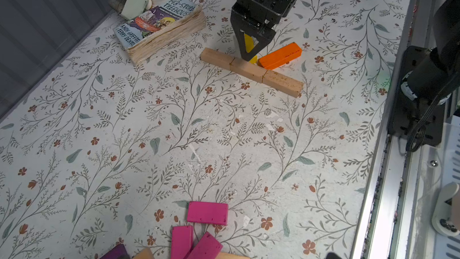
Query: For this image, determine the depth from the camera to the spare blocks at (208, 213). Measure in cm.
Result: Approx. 28.7 centimetres
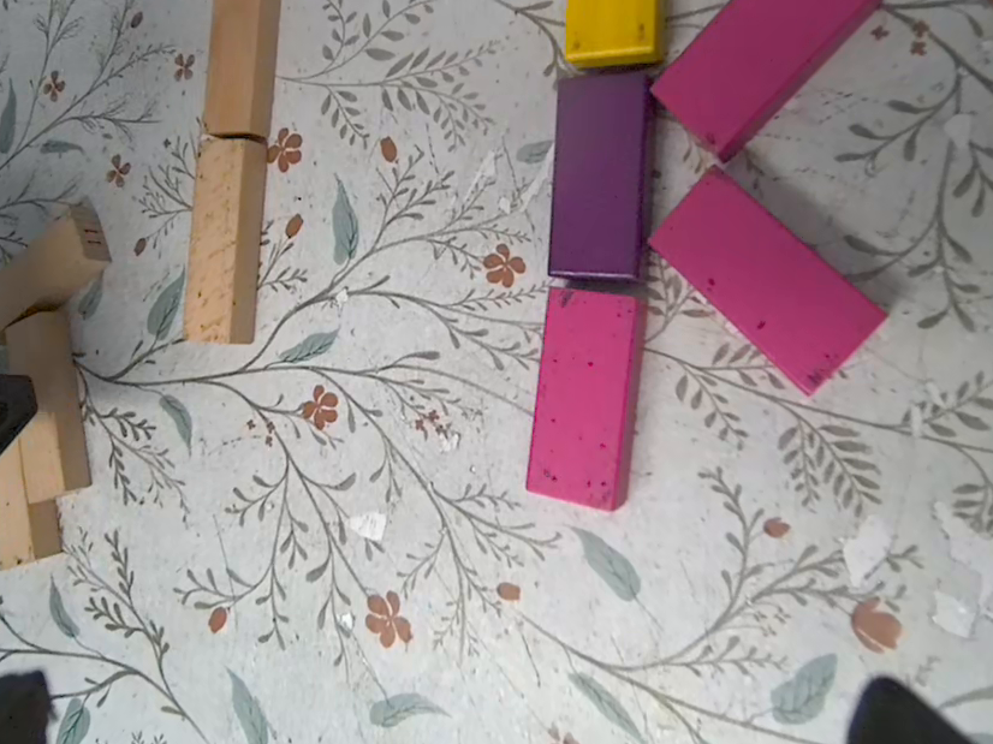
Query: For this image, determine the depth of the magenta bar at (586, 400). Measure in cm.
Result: Approx. 24.6 centimetres
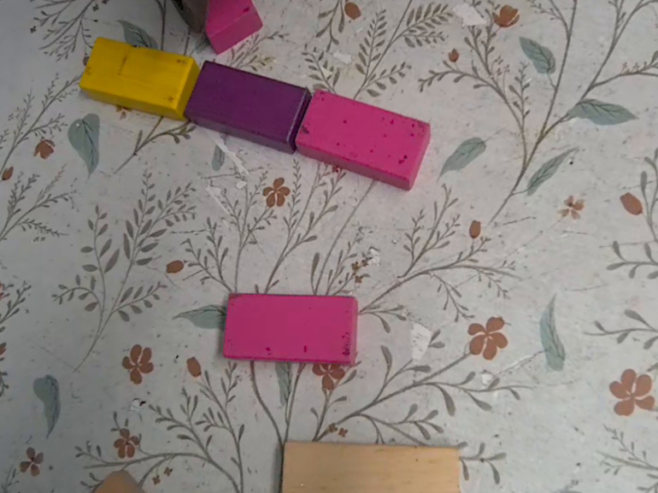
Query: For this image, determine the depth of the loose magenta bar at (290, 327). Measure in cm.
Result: Approx. 26.0 centimetres
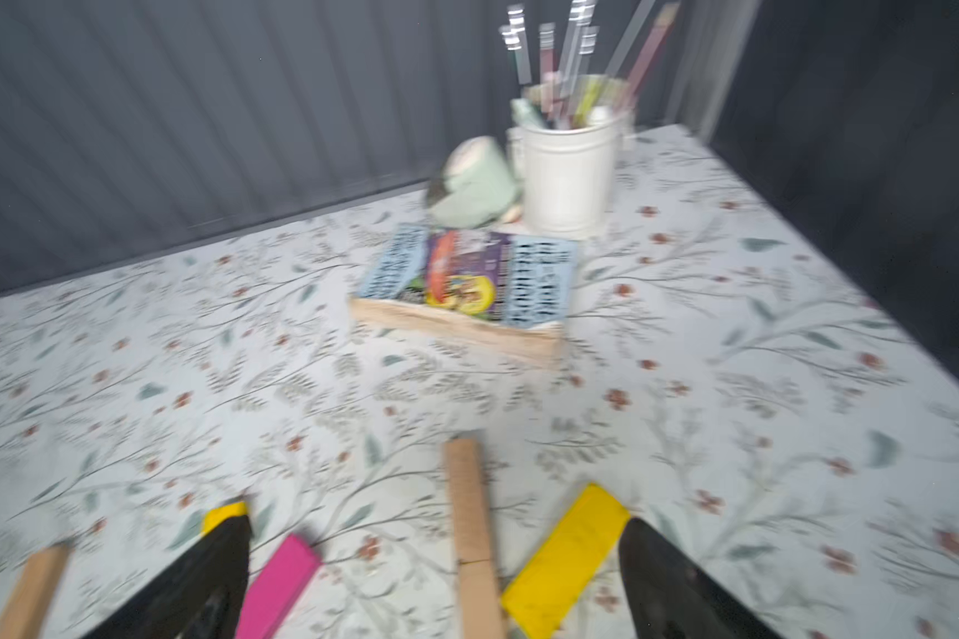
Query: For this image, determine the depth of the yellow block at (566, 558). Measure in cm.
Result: Approx. 22.4 centimetres
